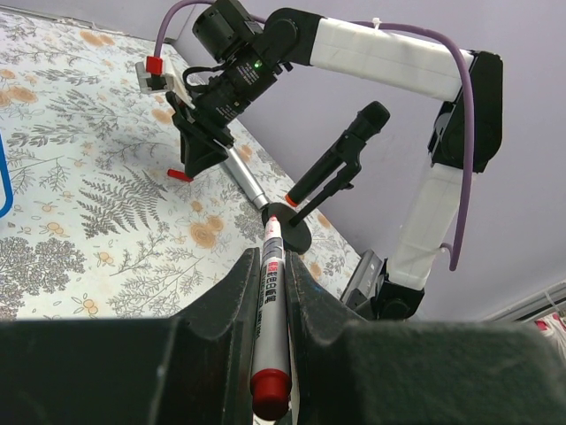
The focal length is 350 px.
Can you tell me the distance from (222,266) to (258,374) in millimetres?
421

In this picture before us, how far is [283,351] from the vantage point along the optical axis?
3.57 inches

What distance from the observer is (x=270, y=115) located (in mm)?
863

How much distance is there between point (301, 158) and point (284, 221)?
266 mm

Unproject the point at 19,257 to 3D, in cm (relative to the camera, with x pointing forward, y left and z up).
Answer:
(32.6, 24.4, -3.9)

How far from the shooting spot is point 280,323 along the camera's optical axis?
101mm

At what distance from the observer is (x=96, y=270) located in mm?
369

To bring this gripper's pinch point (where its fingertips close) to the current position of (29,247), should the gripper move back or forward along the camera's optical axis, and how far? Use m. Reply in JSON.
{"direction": "forward", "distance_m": 0.188}

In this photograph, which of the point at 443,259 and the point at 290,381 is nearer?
the point at 290,381

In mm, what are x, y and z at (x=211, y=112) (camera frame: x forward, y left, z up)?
(468, 87, 139)

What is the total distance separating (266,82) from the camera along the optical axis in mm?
458

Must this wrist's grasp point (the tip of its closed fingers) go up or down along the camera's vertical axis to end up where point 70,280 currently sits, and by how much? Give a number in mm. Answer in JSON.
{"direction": "down", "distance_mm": 46}

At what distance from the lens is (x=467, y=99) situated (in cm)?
37.4

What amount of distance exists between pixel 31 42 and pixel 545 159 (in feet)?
3.005

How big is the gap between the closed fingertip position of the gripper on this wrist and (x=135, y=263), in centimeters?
30.6

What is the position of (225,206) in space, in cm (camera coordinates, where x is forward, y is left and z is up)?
(59.0, 8.6, 1.5)

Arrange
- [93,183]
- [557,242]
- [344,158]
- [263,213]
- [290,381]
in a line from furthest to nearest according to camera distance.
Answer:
[557,242] > [263,213] > [344,158] > [93,183] > [290,381]

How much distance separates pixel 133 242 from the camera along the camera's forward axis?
1.385 feet

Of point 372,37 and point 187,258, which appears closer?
point 372,37

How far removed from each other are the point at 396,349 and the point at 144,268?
0.416m

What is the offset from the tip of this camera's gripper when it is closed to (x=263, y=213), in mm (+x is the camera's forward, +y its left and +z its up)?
(496, 23, 22)

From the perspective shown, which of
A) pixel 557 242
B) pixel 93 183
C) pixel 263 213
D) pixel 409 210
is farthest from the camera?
pixel 557 242

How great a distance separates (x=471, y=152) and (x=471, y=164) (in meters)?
0.014

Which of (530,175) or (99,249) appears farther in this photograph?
(530,175)

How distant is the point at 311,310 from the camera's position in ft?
0.270

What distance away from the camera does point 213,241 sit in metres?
0.518

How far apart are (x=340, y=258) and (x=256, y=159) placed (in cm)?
28.4
